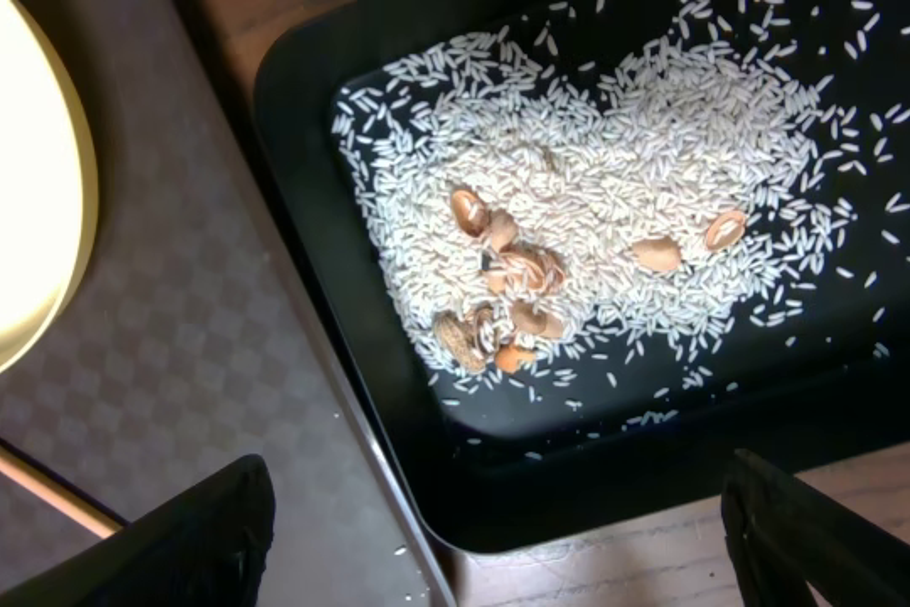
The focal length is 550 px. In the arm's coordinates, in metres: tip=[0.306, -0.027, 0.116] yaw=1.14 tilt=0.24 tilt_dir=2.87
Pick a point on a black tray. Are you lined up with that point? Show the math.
Black tray: pixel (826, 403)
Spot straight below the gripper: (500, 332)
Error right in the picture ≈ 0.126 m
Error up in the picture ≈ -0.025 m
Picture right, in the arm's axes = (cos(yaw), sin(yaw)) = (cos(1.14), sin(1.14)) = (0.418, 0.909)
Picture up, in the arm's axes = (-sin(yaw), cos(yaw)) = (-0.909, 0.418)
Move = error right × picture right + error up × picture up = 0.126 × (0.418, 0.909) + (-0.025) × (-0.909, 0.418) = (0.075, 0.104) m
Target = tip + move = (0.306, -0.027) + (0.075, 0.104) = (0.381, 0.077) m
Distance to move = √(0.075² + 0.104²) = 0.128 m
Lined up (within 0.02 m)? 0.128 ≥ 0.02, so no
